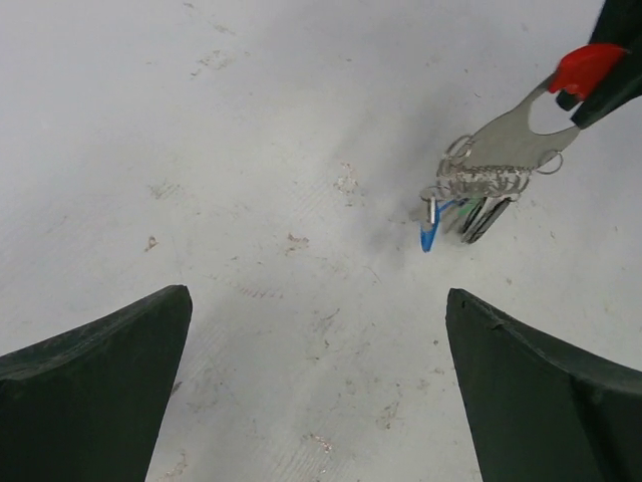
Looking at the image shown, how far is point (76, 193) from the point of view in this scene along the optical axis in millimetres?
276

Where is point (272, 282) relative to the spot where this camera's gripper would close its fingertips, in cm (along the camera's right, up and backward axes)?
(-3.1, -1.0, -14.7)

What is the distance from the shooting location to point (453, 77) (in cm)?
42.8

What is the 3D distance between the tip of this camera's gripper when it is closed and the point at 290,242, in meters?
0.16

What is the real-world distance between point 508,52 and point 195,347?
0.44 m

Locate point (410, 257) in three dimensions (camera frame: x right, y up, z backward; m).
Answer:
(0.071, -0.013, -0.339)

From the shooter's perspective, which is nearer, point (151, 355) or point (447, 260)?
point (151, 355)

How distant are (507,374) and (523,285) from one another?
0.30 m

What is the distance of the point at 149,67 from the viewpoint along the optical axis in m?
0.32

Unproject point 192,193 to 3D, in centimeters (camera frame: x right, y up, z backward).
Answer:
(-8.8, 3.3, -30.0)

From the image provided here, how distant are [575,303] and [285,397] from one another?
274 mm

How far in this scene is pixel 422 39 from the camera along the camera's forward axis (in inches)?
17.04

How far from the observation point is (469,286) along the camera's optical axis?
0.35 metres

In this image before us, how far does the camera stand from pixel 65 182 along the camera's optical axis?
27.6cm

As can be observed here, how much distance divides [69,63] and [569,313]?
0.44 meters

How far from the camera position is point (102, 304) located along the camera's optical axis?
258mm

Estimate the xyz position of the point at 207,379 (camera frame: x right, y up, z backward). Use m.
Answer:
(-0.069, -0.084, -0.263)

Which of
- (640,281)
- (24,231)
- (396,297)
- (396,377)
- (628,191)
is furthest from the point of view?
(628,191)

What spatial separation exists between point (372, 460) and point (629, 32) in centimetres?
27.5

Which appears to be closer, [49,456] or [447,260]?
[49,456]

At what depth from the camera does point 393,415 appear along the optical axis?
291 millimetres

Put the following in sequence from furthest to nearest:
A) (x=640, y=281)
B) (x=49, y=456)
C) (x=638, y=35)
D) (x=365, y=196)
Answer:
(x=640, y=281) → (x=365, y=196) → (x=638, y=35) → (x=49, y=456)

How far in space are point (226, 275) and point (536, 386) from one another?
0.23 meters

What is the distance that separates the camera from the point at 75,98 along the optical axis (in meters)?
0.30

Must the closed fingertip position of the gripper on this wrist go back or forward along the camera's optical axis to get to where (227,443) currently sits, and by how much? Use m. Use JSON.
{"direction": "forward", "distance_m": 0.105}

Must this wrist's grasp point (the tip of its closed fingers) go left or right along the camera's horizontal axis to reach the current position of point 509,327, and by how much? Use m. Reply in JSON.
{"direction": "right", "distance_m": 0.046}

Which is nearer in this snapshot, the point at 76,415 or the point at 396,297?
the point at 76,415
